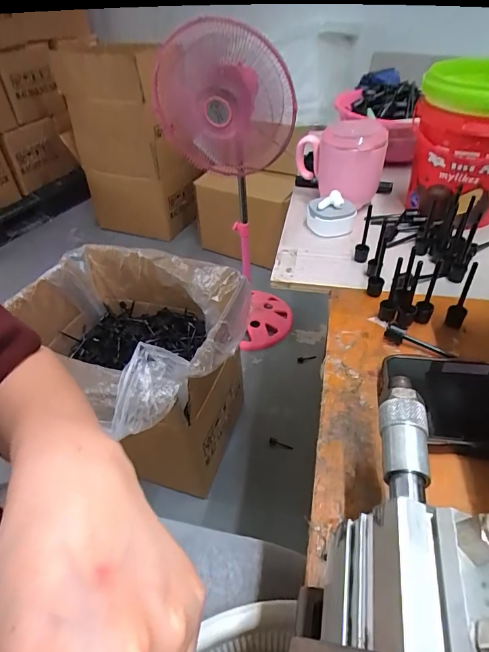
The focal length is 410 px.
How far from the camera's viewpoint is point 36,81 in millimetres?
1929

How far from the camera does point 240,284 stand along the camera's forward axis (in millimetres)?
865

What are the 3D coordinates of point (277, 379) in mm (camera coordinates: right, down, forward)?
(102, 164, 1239)

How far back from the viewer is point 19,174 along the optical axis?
2.067 meters

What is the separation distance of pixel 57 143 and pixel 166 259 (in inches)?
60.03

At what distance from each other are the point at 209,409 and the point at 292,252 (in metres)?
0.485

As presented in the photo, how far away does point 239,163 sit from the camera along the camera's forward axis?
38.80 inches

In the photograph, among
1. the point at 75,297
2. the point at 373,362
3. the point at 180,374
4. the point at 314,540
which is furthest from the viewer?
the point at 75,297

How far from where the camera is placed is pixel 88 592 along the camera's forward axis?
13.2 centimetres

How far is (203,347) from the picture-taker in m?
0.720

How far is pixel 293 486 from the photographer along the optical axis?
105.0cm

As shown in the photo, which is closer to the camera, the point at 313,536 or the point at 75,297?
the point at 313,536

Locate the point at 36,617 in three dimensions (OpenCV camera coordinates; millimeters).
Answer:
(-64, 91, 126)

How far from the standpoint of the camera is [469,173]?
1.436 ft

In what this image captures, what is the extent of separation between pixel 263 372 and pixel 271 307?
262mm

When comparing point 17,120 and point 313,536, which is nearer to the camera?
point 313,536

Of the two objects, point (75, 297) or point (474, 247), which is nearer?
point (474, 247)

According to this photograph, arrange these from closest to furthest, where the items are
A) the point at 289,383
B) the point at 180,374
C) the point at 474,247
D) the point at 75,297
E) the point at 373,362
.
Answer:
the point at 373,362
the point at 474,247
the point at 180,374
the point at 75,297
the point at 289,383

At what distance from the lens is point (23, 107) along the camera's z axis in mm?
2037

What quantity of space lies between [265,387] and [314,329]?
0.305 meters

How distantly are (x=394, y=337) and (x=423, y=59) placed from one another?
0.566 metres

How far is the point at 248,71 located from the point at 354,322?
780mm

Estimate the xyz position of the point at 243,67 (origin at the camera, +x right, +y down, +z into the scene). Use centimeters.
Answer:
(-0.2, -57.7, 90.9)
